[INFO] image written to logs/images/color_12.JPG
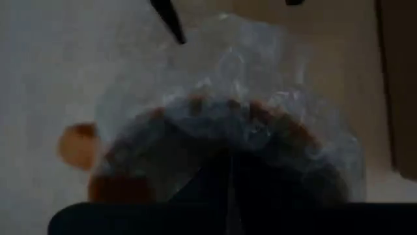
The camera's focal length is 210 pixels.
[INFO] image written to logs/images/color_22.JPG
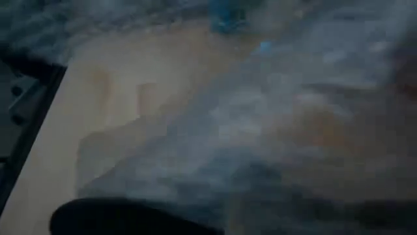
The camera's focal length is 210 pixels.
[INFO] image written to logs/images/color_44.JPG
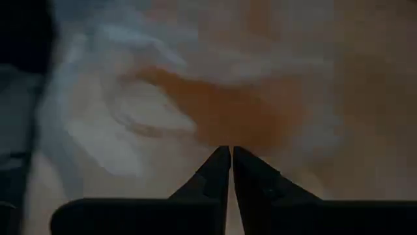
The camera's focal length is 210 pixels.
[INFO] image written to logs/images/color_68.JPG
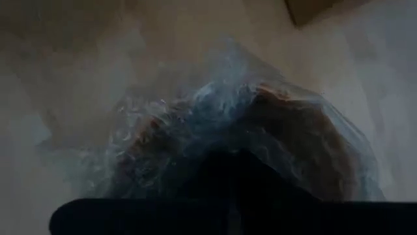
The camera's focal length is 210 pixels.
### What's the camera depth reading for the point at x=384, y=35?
around 19.7 centimetres

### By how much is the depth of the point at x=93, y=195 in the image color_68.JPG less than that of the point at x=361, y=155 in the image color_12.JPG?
4.2 centimetres

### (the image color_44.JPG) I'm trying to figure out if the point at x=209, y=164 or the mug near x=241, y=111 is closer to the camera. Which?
the point at x=209, y=164

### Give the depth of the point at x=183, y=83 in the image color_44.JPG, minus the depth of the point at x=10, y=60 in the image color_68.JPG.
12.8 centimetres

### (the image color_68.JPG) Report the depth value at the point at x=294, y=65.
around 17.5 centimetres

